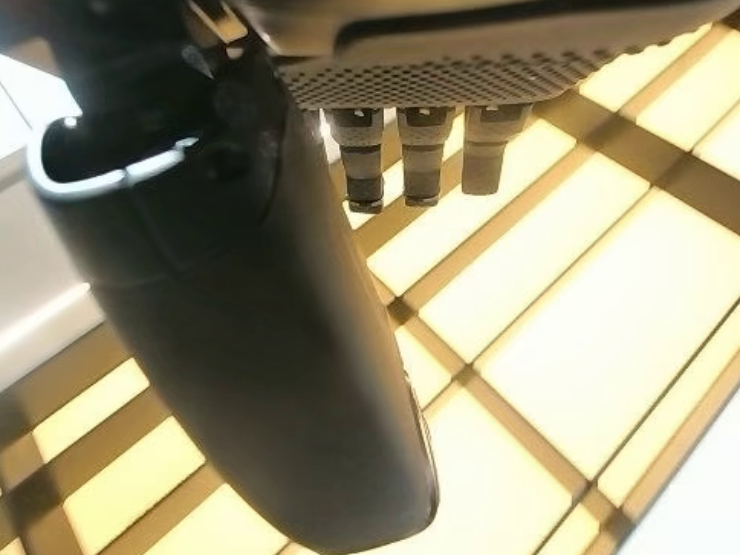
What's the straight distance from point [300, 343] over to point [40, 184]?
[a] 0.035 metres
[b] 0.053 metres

[a]

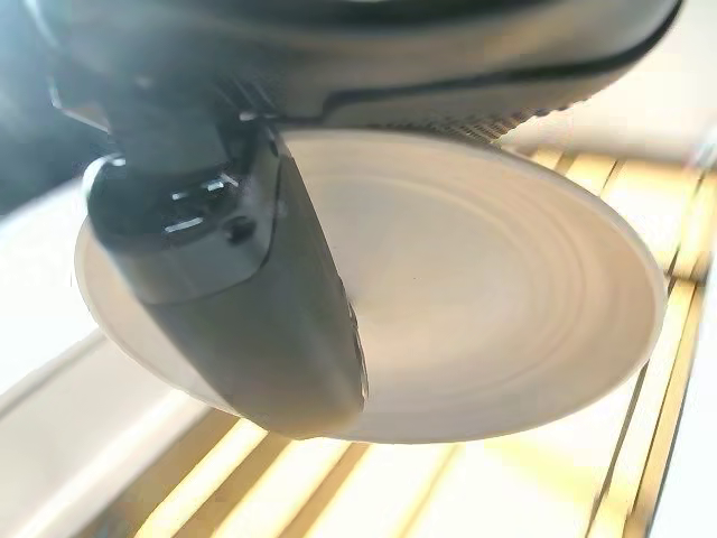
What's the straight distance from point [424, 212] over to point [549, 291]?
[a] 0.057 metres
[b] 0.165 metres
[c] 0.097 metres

[a]

